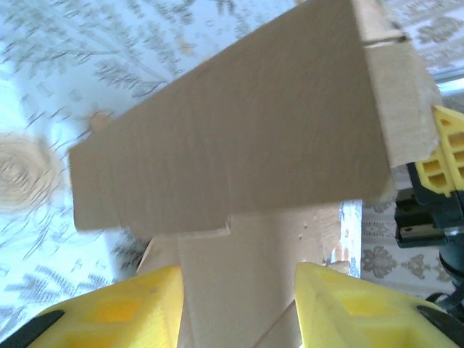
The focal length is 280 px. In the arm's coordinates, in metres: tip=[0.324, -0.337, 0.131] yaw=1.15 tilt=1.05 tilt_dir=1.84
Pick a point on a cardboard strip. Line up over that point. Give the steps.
Cardboard strip: at (239, 254)
Where the gripper would land: (81, 251)
Error right in the image ≈ 0.149 m
Error up in the image ≈ -0.019 m
Image right, in the arm's axes = (cos(yaw), sin(yaw)) = (cos(1.15), sin(1.15)) = (0.408, 0.913)
Image up, in the arm's axes = (-sin(yaw), cos(yaw)) = (-0.913, 0.408)
Move = error right · image right + error up · image up = 0.149 · (0.408, 0.913) + (-0.019) · (-0.913, 0.408) = (0.078, 0.128) m
New position = tip + move = (0.324, -0.337) + (0.078, 0.128) = (0.402, -0.209) m
Length of the move = √(0.078² + 0.128²) = 0.150 m
Lined up before moving (within 0.02 m)? 0.150 ≥ 0.02, so no
